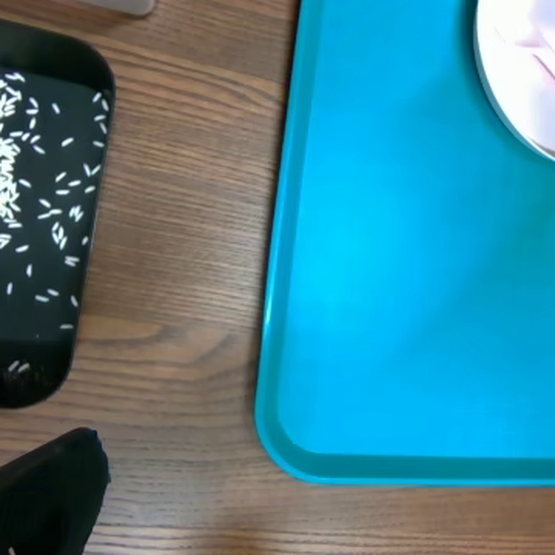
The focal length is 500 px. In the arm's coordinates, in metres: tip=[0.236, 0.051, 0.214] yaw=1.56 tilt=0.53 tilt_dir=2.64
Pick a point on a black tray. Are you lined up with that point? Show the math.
Black tray: pixel (11, 326)
Where the gripper would land: (244, 335)
Offset right in the picture ≈ -0.127 m
Offset up in the picture ≈ 0.008 m
Picture right, in the arm's axes = (cos(yaw), sin(yaw)) = (cos(1.56), sin(1.56)) = (0.011, 1.000)
Picture up, in the arm's axes = (-sin(yaw), cos(yaw)) = (-1.000, 0.011)
Move = offset right * picture right + offset up * picture up = -0.127 * (0.011, 1.000) + 0.008 * (-1.000, 0.011) = (-0.009, -0.127) m
New position = tip + move = (0.236, 0.051) + (-0.009, -0.127) = (0.227, -0.076) m
Distance to move = sqrt((-0.009)^2 + (-0.127)^2) = 0.127 m
Lined up (within 0.02 m)? 0.127 >= 0.02, so no
